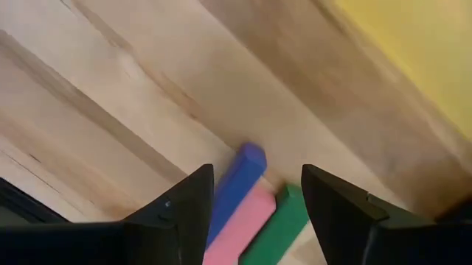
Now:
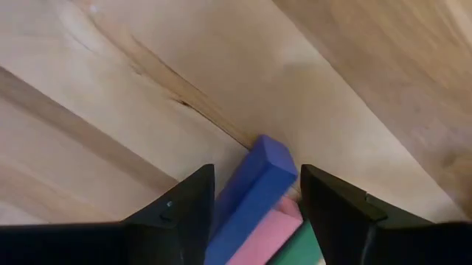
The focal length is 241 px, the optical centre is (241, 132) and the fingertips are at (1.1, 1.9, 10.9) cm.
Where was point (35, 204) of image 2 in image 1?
[83, 187]
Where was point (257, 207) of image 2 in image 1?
[237, 189]
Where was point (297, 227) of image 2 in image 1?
[272, 213]
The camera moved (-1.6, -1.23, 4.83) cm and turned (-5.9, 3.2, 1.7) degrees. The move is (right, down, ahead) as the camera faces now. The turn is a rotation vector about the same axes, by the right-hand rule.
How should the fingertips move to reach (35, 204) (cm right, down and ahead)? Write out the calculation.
Same point in image 1: (83, 187)
Lens distortion: small
Without the rotation = (83, 187) rotated by (5.9, -3.2, -1.7) degrees = (68, 168)
Shift in y = 168 - 204 = -36 px
Pixels from centre = 168 - 132 = 36 px
Depth = (focal length * move down - pixels from centre * move ahead) / shift = (241 * (-1.23) - 36 * 4.83) / (-36) = (-296.43 - 173.88) / (-36) = -470.31 / (-36) = 13.1 cm
Right of the camera ≈ -11.4 cm
Down from the camera ≈ 4.0 cm
From the fingertips = (right, down, depth) - fingertips = (-11.4, 4.0, 13.1) - (1.1, 1.9, 10.9) = (-12.5, 2.1, 2.2) cm
If I closed now, would that point be between the fingertips? no
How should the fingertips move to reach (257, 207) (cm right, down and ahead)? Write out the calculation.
Same point in image 1: (237, 189)
Lens distortion: small
Without the rotation = (237, 189) rotated by (5.9, -3.2, -1.7) degrees = (225, 164)
Shift in y = 164 - 207 = -43 px
Pixels from centre = 164 - 132 = 32 px
Depth = (focal length * move down - pixels from centre * move ahead) / shift = (241 * (-1.23) - 32 * 4.83) / (-43) = (-296.43 - 154.56) / (-43) = -450.99 / (-43) = 10.5 cm
Right of the camera = (x - centre x) * depth / focal length = (257 - 241) * 10.5 / 241 = 0.7 cm
Down from the camera = (y - centre y) * depth / focal length = (207 - 132) * 10.5 / 241 = 3.3 cm
From the fingertips = (right, down, depth) - fingertips = (0.7, 3.3, 10.5) - (1.1, 1.9, 10.9) = (-0.4, 1.4, -0.4) cm
If I closed now, would that point be between the fingertips? maybe
